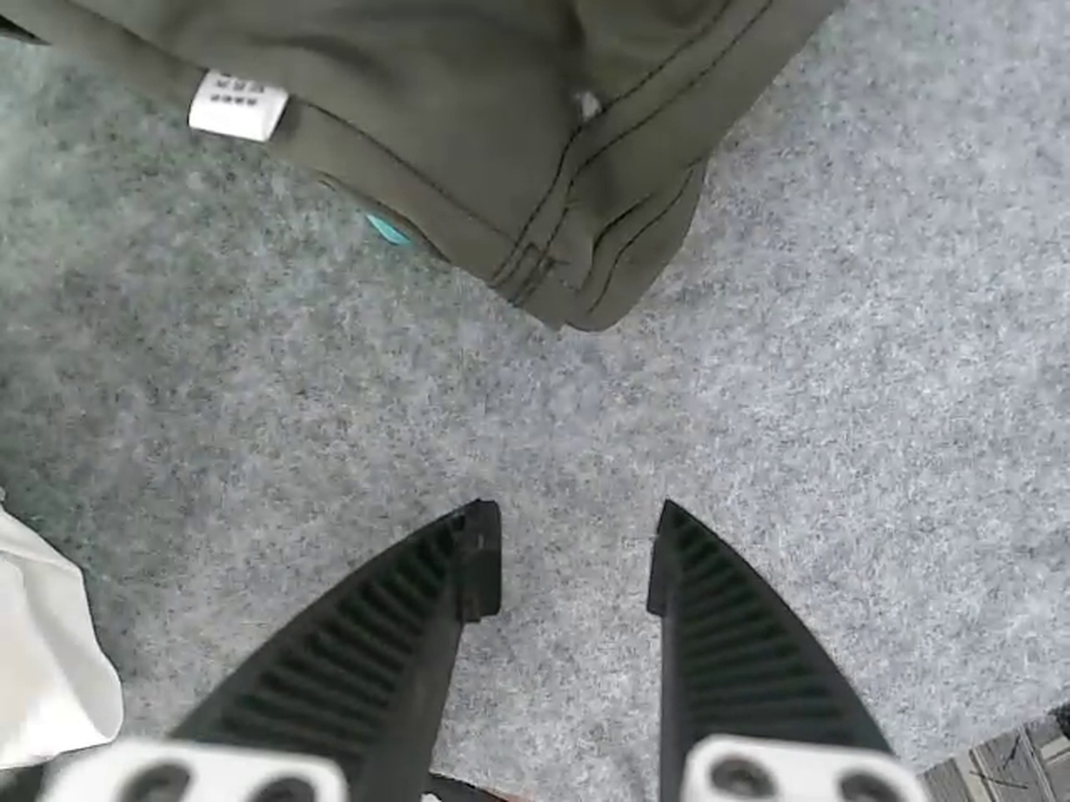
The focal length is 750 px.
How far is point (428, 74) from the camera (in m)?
0.138
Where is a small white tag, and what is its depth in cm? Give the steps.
Position in the image: (238, 104)
Endpoints: (194, 97), (277, 120)
Size in pixels = √((277 - 194)² + (120 - 97)²) = 86 px
Real size ≈ 1.6 cm
Distance from the camera = focal length × real size / size in pixels = 750 × 1.6 / 86 = 14.0 cm
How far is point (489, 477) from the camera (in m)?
0.210
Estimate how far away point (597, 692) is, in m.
0.229
